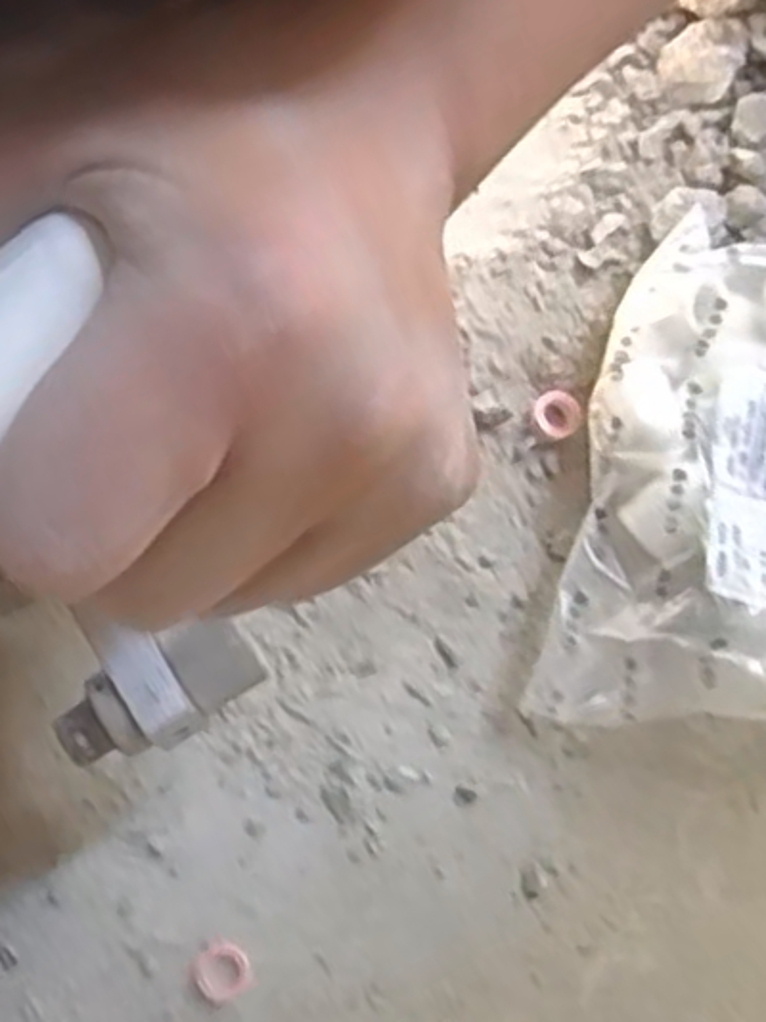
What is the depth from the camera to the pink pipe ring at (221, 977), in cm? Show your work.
Edges: (194, 987), (247, 955)
Actual span parallel to the image plane ≈ 2.5 cm
Span in pixels = √((247 - 194)² + (987 - 955)²) = 62 px
Focal length ≈ 1220 px
Depth = focal length × actual span / span in pixels = 1220 × 2.5 / 62 = 49.2 cm
